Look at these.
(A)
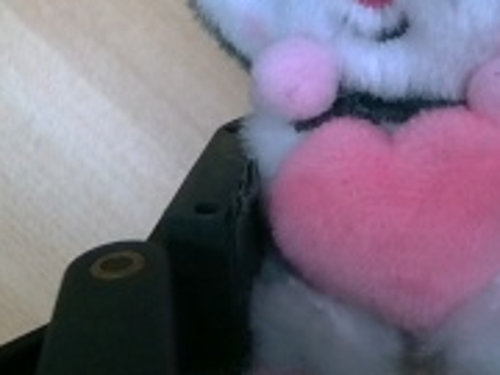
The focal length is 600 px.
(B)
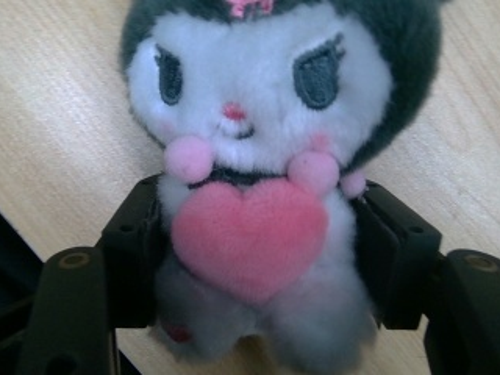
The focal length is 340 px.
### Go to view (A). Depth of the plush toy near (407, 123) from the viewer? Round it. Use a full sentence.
The camera sees the plush toy near (407, 123) at a depth of 3 in.

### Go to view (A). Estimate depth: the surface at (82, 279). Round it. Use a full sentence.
Looking through the camera, the surface at (82, 279) is about 3 in away.

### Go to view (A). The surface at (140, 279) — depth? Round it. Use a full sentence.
Seen from the camera, the surface at (140, 279) lies at a depth of 3 in.

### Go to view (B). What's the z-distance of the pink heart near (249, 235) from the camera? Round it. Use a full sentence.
The scene depth at the pink heart near (249, 235) is 3 in.

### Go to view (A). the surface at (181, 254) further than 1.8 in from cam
yes

